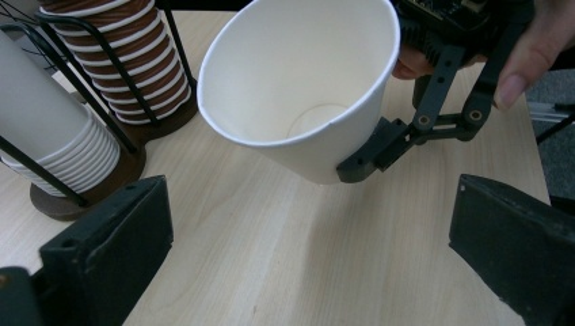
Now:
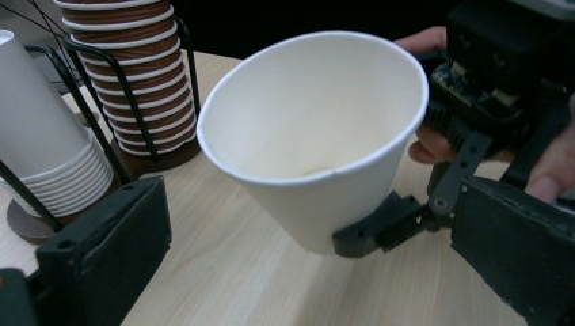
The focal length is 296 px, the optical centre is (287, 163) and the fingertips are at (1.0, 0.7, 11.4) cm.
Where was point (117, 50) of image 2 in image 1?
[92, 17]
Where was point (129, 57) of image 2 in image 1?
[107, 22]
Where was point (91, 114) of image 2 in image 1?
[87, 91]
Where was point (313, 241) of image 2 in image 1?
[321, 175]
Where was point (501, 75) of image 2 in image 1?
out of view
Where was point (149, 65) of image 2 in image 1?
[129, 28]
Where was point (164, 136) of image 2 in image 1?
[160, 100]
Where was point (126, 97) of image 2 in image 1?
[114, 66]
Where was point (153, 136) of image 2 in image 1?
[149, 102]
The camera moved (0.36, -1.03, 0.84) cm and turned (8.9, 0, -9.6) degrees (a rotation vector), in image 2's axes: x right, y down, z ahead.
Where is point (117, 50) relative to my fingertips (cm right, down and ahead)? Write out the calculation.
Match in image 1: (92, 17)
Lens distortion: small
Corrected for the turn = (92, 17) rotated by (-8.9, 0, 9.6) degrees = (127, 43)
Disparity in x = 127 - 117 = 10 px
Pixels from centre = 127 - 287 = -160 px
Depth = (focal length * move right - pixels from centre * move ahead) / disparity = (296 * 0.36 - (-160) * 0.84) / 10 = (106.56 - (-134.4)) / 10 = 240.96 / 10 = 24.1 cm
Right of the camera ~ -14.0 cm
Down from the camera ~ -9.3 cm
From the fingertips = (right, down, depth) - fingertips = (-14.0, -9.3, 24.1) - (1.0, 0.7, 11.4) = (-15.0, -10.0, 12.7) cm
Between the fingers? no
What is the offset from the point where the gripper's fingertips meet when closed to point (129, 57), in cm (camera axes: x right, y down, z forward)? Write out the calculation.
Match in image 1: (107, 22)
Lens distortion: small
Corrected for the turn = (107, 22) rotated by (-8.9, 0, 9.6) degrees = (139, 49)
Disparity in x = 139 - 129 = 10 px
Pixels from centre = 139 - 287 = -148 px
Depth = (focal length * move right - pixels from centre * move ahead) / disparity = (296 * 0.36 - (-148) * 0.84) / 10 = (106.56 - (-124.32)) / 10 = 230.88 / 10 = 23.1 cm
Right of the camera ~ -12.5 cm
Down from the camera ~ -8.3 cm
From the fingertips = (right, down, depth) - fingertips = (-12.5, -8.3, 23.1) - (1.0, 0.7, 11.4) = (-13.5, -9.0, 11.7) cm
Between the fingers? no
